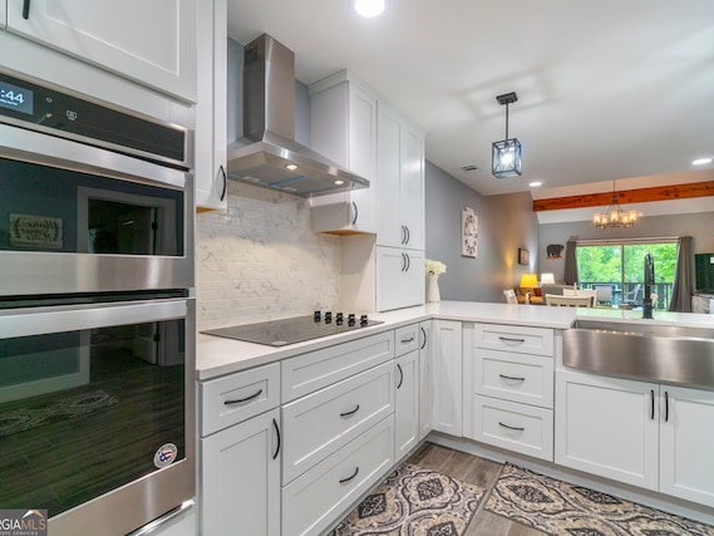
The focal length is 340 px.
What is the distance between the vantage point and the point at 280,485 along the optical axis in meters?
1.34

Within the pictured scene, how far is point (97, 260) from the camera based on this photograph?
0.86 metres

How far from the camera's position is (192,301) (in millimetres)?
1037

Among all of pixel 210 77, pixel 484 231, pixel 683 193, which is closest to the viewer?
pixel 210 77

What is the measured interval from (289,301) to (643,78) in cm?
269

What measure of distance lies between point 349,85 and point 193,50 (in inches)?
53.1

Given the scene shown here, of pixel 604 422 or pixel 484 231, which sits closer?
pixel 604 422

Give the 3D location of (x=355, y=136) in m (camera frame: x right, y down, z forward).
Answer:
(-0.01, -0.88, 2.29)

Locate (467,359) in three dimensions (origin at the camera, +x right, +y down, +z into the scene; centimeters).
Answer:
(76, 63, 234)

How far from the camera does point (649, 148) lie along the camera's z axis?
3.28 m

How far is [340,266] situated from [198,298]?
114 centimetres

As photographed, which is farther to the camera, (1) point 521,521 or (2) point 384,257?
(2) point 384,257

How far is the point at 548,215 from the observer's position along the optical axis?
9.56 m

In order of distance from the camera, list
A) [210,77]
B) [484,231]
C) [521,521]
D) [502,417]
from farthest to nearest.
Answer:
[484,231], [502,417], [521,521], [210,77]

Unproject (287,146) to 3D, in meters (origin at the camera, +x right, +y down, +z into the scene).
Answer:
(-0.35, -0.62, 1.76)

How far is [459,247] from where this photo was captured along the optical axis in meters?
4.55

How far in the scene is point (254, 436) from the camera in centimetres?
124

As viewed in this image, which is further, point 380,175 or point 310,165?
point 380,175

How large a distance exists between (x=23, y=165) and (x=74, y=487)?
2.46 ft

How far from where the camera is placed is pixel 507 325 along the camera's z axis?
2.18 metres

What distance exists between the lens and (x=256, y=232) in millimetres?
2044

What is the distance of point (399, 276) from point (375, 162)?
2.97 ft

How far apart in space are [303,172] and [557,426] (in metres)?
2.10
